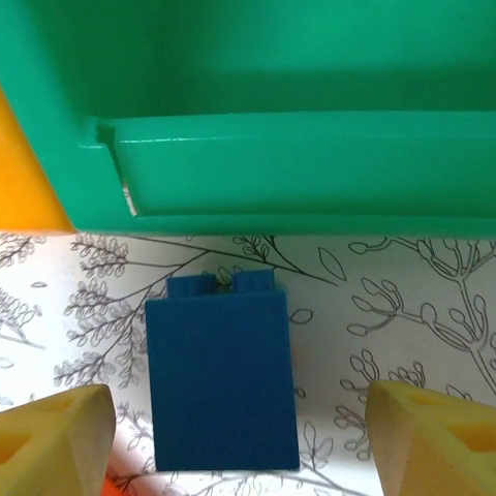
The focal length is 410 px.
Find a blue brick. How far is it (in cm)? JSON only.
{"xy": [224, 415], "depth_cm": 8.7}
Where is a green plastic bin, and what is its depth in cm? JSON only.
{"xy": [243, 116], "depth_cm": 7.3}
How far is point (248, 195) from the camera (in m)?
0.081
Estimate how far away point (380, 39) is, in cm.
11.3
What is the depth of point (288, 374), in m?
0.087
